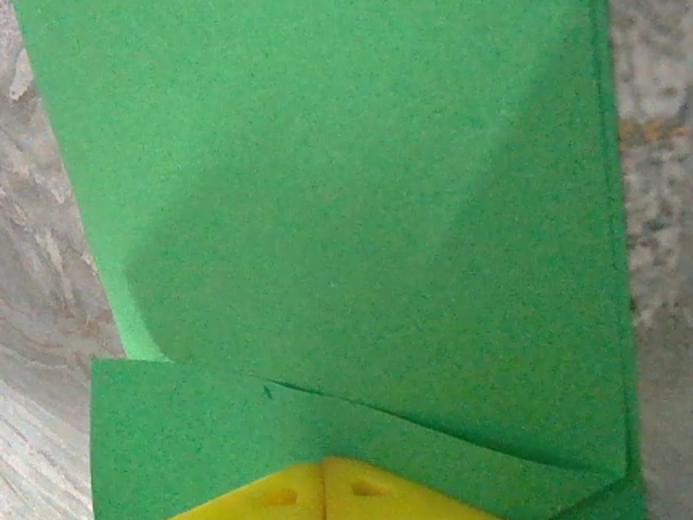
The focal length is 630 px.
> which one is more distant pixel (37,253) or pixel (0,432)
pixel (0,432)
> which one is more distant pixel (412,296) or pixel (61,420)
pixel (61,420)
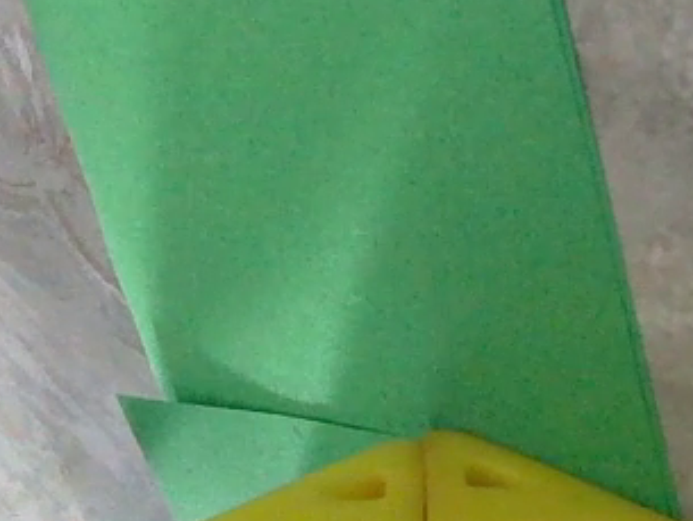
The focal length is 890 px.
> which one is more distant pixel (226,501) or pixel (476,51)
pixel (226,501)
